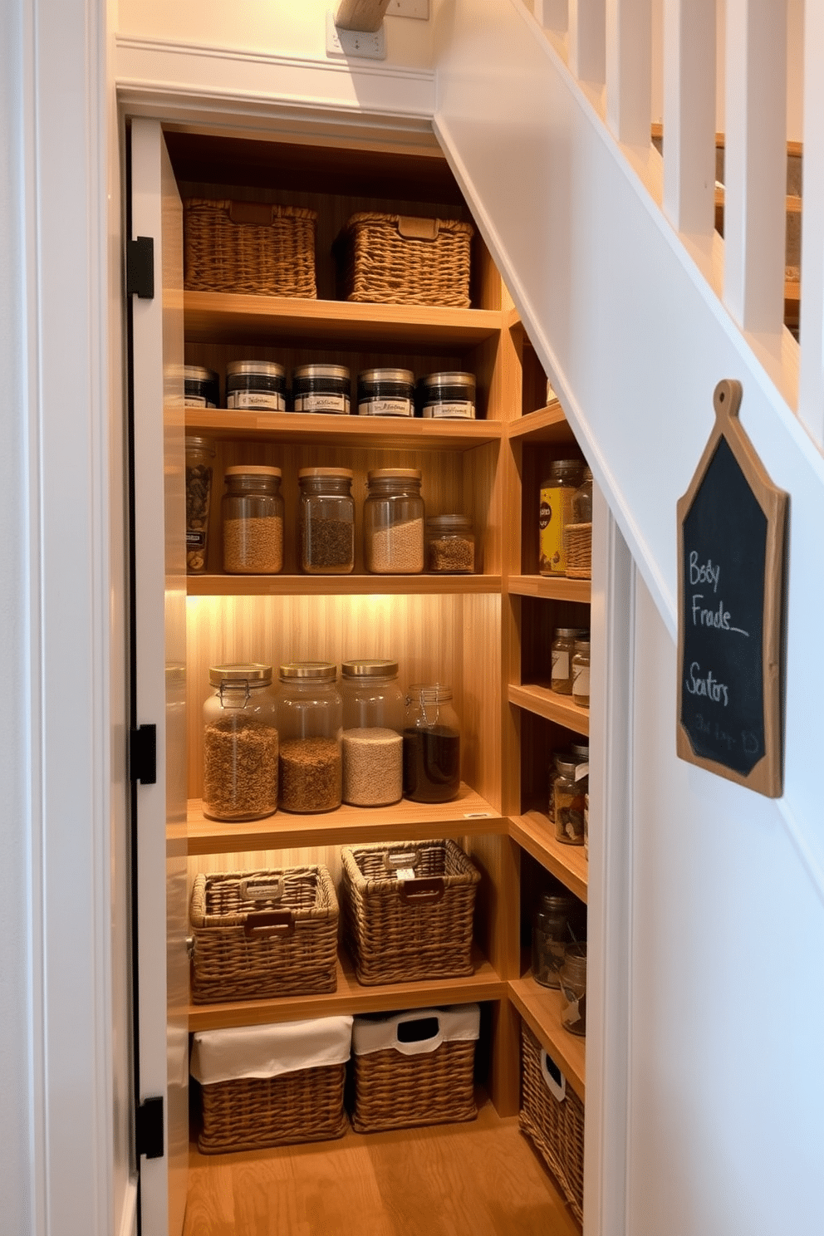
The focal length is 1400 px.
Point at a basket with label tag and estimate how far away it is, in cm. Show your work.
Pixel: (409, 909)
Edges: (402, 843), (415, 979)
Span in the image = √((415 - 402)² + (979 - 843)²) = 137 px
Real span ≈ 24.7 cm
Depth = focal length × real span / span in the image = 1400 × 24.7 / 137 = 252.4 cm
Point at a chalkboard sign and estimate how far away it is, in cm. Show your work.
Pixel: (733, 607)
Edges: (729, 381), (733, 777)
Span in the image = √((733 - 729)² + (777 - 381)²) = 396 px
Real span ≈ 39.4 cm
Depth = focal length × real span / span in the image = 1400 × 39.4 / 396 = 139.3 cm
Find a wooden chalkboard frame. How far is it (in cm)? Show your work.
Pixel: (772, 593)
Edges: (735, 382), (750, 787)
Span in the image = √((750 - 735)² + (787 - 382)²) = 405 px
Real span ≈ 39.1 cm
Depth = focal length × real span / span in the image = 1400 × 39.1 / 405 = 135.2 cm
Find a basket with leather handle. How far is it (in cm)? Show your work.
Pixel: (263, 934)
Edges: (193, 952), (337, 914)
Span in the image = √((337 - 193)² + (952 - 914)²) = 149 px
Real span ≈ 26.3 cm
Depth = focal length × real span / span in the image = 1400 × 26.3 / 149 = 247.1 cm
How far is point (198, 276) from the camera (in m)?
2.378
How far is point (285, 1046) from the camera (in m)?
2.432
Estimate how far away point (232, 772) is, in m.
2.446
